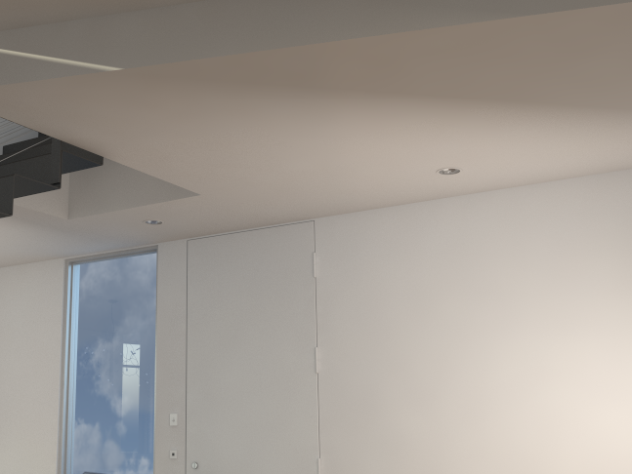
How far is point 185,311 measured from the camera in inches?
205

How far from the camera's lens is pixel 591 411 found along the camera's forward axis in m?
4.01

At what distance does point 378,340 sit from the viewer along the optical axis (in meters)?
4.58

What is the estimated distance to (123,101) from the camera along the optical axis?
315 cm

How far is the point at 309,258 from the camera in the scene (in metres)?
4.87

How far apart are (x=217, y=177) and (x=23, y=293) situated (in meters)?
2.47

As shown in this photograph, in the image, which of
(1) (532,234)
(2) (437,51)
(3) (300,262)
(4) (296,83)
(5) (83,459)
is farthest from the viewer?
(5) (83,459)

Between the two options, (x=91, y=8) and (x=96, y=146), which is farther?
(x=96, y=146)

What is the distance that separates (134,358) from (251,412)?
3.26 ft

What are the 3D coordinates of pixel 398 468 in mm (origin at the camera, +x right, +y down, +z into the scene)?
(416, 1179, 4391)

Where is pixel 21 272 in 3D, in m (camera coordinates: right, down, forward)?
(-2.05, 0.25, 5.95)

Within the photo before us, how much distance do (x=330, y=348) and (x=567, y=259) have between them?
1328 millimetres

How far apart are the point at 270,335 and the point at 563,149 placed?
76.8 inches

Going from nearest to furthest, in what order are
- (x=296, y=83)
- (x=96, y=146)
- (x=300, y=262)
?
(x=296, y=83)
(x=96, y=146)
(x=300, y=262)

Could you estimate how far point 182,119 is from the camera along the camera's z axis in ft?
11.0

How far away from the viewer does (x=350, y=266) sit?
4740 millimetres

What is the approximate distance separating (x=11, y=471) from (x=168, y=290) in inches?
66.9

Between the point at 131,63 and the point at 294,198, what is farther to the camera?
the point at 294,198

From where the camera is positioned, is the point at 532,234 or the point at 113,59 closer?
the point at 113,59

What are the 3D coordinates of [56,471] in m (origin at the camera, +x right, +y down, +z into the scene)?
(-1.67, 1.51, 5.47)

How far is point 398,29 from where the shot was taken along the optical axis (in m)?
2.68

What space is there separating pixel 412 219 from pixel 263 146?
123 centimetres

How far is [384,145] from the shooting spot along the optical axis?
12.2ft
